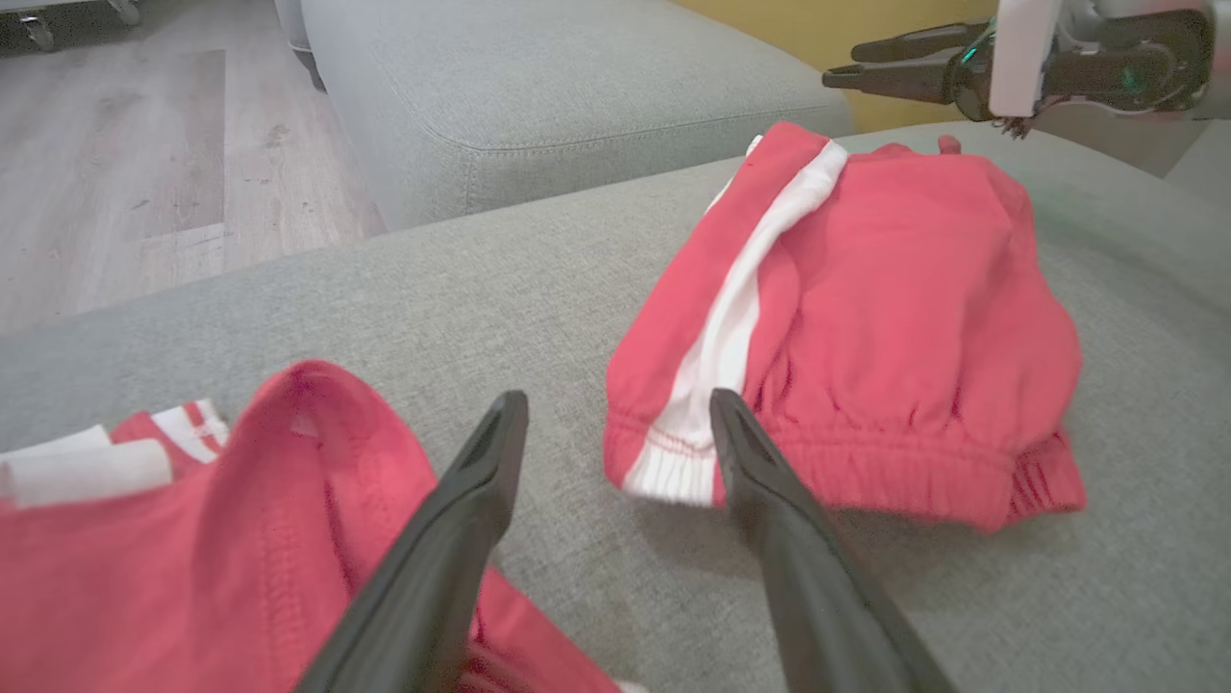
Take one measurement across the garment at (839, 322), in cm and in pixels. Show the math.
Real size ≈ 13.1 cm
Endpoints: (645, 305), (1077, 344)
Size in the image = sqrt((1077 - 645)^2 + (344 - 305)^2) = 434 px
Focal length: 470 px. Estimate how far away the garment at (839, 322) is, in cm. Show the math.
Distance = focal length * real size / size in the image = 470 * 13.1 / 434 = 14.2 cm
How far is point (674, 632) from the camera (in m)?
0.11
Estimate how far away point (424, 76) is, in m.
0.47
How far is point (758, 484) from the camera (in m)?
0.08
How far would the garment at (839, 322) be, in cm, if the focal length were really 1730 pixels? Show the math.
Distance = focal length * real size / size in the image = 1730 * 13.1 / 434 = 52.2 cm
